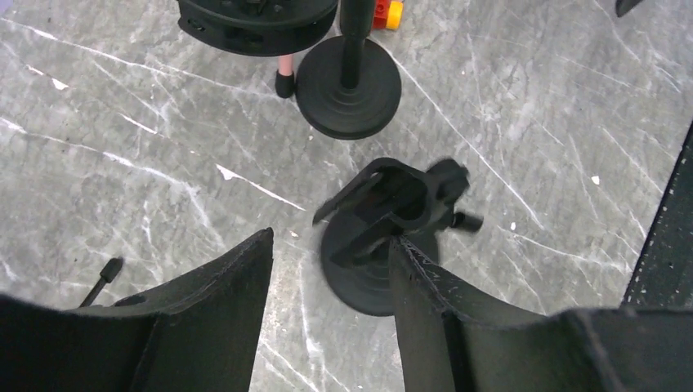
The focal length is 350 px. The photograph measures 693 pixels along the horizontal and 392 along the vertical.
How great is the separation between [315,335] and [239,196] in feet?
0.507

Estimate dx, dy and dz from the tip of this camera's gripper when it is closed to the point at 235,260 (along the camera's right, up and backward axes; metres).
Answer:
(-0.027, -0.001, 0.043)

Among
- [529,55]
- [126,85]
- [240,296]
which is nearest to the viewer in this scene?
[240,296]

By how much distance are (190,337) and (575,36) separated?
48.3 cm

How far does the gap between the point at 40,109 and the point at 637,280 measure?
63.5 centimetres

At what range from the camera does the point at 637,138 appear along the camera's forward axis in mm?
382

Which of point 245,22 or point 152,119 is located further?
point 152,119

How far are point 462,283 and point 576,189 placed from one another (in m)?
0.352

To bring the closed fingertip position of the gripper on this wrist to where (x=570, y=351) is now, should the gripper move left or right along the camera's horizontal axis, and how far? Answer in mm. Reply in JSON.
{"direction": "right", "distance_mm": 29}

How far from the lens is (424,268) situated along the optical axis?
103mm

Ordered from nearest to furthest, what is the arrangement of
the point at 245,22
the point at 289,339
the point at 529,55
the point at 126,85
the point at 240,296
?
the point at 240,296 < the point at 245,22 < the point at 289,339 < the point at 126,85 < the point at 529,55

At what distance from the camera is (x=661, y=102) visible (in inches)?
15.30

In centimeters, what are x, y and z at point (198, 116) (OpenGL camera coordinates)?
(-15.1, 8.4, -36.0)

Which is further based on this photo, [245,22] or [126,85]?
[126,85]

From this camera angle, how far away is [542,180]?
1.215 feet

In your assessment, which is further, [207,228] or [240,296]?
[207,228]

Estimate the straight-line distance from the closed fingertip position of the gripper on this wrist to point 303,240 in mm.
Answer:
205

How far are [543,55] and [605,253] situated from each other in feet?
0.736

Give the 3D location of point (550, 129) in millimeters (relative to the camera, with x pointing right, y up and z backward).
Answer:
(221, 74, -378)

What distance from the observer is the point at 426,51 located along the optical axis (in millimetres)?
382

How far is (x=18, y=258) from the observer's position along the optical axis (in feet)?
1.096

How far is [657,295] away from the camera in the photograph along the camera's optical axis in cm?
35.9

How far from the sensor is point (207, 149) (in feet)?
1.169

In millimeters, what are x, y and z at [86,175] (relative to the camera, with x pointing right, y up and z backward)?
(-258, 22, -347)

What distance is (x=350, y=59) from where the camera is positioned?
301 millimetres

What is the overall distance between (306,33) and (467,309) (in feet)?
0.514

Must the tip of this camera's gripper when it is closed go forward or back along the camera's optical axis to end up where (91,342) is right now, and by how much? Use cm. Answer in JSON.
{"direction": "back", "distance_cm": 10.3}
